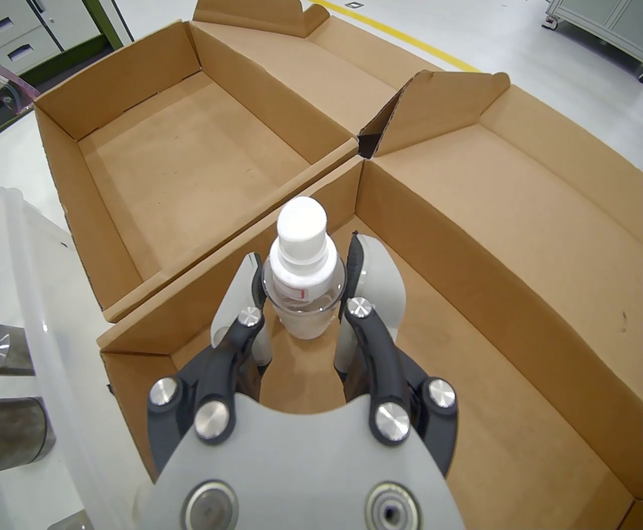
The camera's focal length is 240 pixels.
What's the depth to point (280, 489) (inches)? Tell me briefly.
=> 1.8 inches.
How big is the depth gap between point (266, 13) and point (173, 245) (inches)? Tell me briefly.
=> Looks like 4.2 inches.
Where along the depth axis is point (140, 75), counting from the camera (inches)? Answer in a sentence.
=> I'd estimate 11.7 inches.
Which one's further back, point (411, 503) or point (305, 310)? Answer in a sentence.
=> Point (305, 310) is more distant.
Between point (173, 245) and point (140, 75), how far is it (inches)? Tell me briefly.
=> Roughly 10.1 inches.
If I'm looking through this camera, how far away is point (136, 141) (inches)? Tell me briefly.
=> Looks like 11.4 inches.
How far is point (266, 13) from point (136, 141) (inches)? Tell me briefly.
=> approx 10.5 inches
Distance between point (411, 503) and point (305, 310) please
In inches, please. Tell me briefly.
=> Best guess: 2.7 inches.
